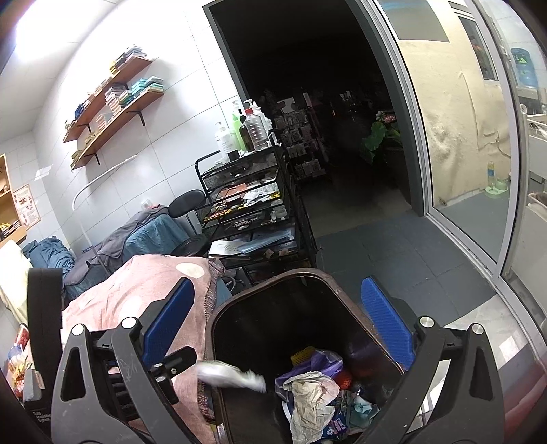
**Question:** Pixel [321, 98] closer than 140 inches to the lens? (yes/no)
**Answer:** Yes.

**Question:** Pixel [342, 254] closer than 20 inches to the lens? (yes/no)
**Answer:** No.

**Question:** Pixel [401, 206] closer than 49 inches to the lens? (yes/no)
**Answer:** No.

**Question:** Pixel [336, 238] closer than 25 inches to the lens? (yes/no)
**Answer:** No.

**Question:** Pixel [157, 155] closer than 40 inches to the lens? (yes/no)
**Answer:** No.

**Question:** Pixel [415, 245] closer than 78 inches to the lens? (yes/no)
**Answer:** Yes.

